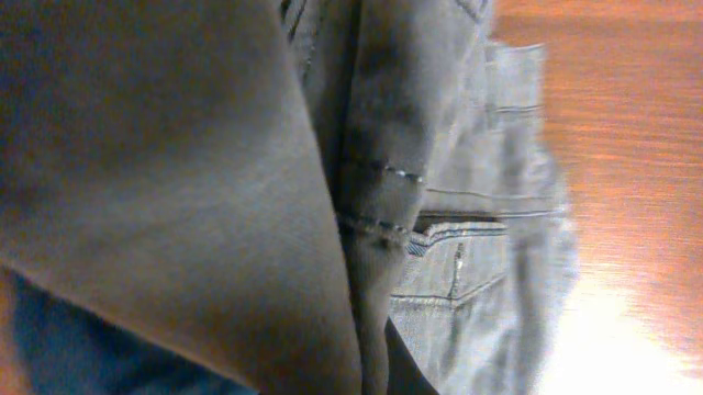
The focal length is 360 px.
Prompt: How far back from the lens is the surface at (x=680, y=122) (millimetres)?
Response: 255 mm

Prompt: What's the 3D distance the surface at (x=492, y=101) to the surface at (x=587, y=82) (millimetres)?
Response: 69 mm

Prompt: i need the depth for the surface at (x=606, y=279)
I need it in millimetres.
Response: 260 mm

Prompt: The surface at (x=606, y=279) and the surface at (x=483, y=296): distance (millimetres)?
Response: 91 mm

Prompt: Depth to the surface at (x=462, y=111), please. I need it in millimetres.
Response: 252 mm

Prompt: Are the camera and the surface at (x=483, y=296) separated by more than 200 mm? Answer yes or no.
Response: yes

